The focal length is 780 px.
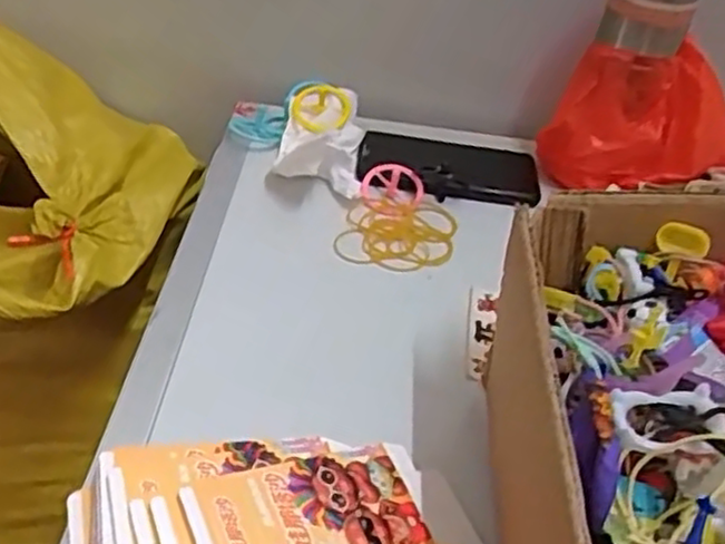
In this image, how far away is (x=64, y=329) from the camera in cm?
72.9

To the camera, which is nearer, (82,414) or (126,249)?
(126,249)

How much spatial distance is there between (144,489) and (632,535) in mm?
222

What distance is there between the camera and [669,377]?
12.89 inches

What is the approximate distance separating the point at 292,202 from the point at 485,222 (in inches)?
6.39

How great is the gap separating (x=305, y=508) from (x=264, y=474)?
27 mm

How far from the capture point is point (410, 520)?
40.1 cm

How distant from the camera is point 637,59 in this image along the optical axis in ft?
1.952

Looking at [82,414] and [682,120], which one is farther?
[82,414]

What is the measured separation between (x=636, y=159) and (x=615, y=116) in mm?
49

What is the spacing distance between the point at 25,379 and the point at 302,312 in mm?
317

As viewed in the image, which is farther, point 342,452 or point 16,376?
point 16,376

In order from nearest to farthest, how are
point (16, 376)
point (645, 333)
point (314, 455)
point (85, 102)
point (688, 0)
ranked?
1. point (645, 333)
2. point (314, 455)
3. point (688, 0)
4. point (85, 102)
5. point (16, 376)

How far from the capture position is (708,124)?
2.136 ft

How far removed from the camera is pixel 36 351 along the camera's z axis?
74.1 cm

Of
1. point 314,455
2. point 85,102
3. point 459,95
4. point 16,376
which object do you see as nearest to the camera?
point 314,455

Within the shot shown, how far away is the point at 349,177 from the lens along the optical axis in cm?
63.8

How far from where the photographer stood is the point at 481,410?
1.602ft

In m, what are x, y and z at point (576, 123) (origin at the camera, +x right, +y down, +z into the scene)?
(0.177, -0.123, 0.655)

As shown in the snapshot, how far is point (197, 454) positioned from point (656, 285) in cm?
24.9

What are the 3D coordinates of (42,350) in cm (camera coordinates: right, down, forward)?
(-30.9, 7.6, 74.0)

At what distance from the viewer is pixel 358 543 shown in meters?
0.381

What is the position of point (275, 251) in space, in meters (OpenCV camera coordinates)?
(-0.070, -0.017, 0.624)
